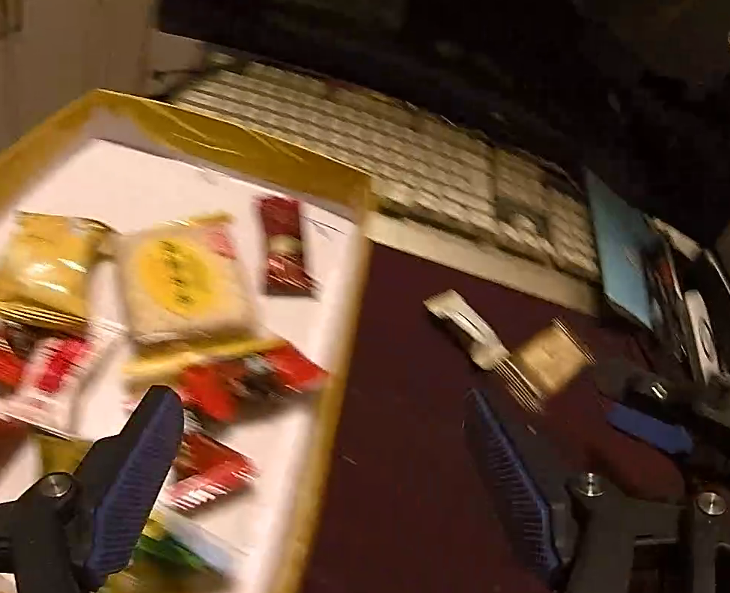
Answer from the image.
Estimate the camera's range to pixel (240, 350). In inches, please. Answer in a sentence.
It's about 8.6in away.
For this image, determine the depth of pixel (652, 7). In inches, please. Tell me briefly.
Depth: 11.5in.
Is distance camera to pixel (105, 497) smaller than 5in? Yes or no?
yes
